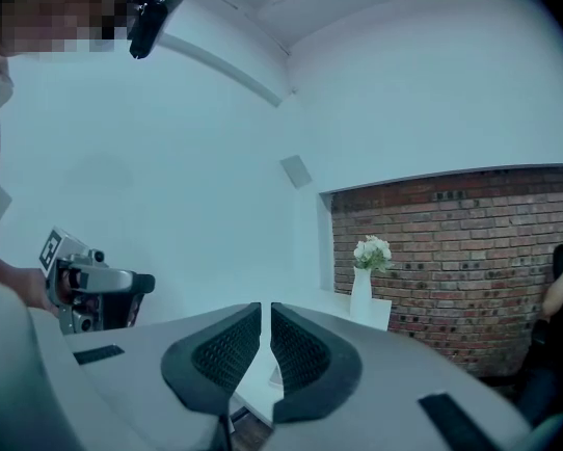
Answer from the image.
- Find the distance between pixel (370, 129) and the camera. Answer in a sentence.
- The camera is 80.6 centimetres from pixel (370, 129).
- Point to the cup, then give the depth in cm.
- I can't tell, because I don't see any cup.
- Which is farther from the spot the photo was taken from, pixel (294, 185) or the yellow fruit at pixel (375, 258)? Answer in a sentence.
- I don't see a yellow fruit.
- I want to know how far pixel (136, 224) is from the camera. Answer in a sentence.
- That's 39.9 centimetres.
